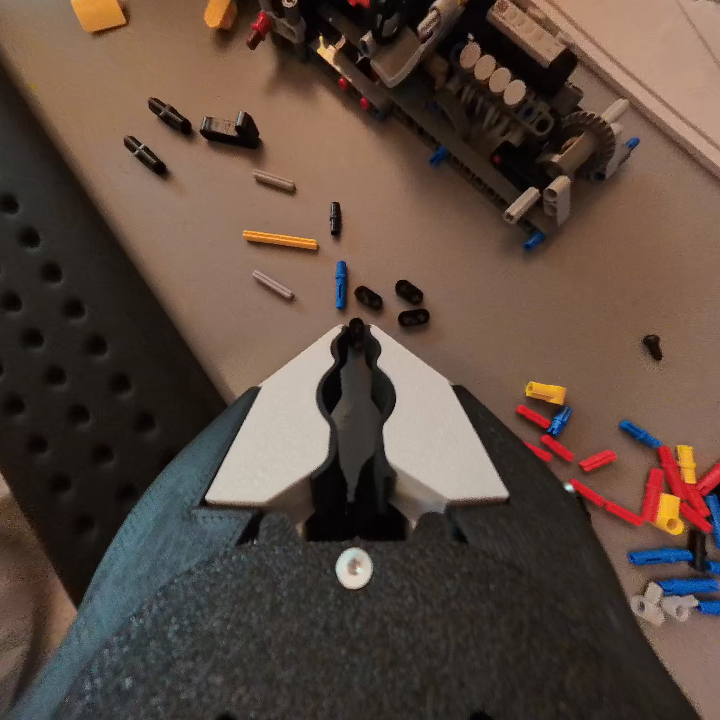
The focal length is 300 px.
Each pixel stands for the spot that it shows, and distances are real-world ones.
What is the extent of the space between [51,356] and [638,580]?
0.946ft

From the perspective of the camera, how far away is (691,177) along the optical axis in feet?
0.492

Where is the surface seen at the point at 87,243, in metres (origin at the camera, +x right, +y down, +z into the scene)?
(-0.134, -0.057, 0.148)

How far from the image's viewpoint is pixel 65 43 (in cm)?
17.7

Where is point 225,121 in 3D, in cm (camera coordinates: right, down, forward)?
(-7.1, -12.7, 16.0)

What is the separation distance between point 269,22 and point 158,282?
144mm

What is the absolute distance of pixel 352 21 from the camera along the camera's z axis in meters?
0.157

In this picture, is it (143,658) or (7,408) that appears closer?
(143,658)

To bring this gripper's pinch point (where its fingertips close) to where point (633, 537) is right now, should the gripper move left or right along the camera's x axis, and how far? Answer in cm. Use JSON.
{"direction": "right", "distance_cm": 12.7}

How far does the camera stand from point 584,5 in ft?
0.514

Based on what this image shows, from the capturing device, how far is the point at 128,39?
175mm

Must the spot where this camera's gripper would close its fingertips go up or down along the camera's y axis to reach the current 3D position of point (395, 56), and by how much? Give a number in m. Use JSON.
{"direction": "up", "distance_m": 0.129}

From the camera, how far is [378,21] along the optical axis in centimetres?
13.1

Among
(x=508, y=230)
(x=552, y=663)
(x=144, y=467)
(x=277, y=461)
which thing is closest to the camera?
(x=552, y=663)

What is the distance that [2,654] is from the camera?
147 mm

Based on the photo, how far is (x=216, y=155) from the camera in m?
0.167

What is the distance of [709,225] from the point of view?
14.8 cm

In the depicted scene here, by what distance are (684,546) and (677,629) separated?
0.036 m

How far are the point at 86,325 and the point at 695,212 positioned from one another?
0.298 metres

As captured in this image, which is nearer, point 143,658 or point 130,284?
point 143,658

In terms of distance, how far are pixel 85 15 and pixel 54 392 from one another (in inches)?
8.38

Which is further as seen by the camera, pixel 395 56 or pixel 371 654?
pixel 395 56

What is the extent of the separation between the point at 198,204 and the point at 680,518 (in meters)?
0.284

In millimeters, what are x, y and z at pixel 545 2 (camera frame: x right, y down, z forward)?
(96, -185, 156)

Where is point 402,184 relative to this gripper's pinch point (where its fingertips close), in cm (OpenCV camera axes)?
(2.3, -7.7, 0.7)

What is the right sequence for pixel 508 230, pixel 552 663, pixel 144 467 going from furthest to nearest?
pixel 508 230, pixel 144 467, pixel 552 663

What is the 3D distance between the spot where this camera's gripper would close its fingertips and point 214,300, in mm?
78
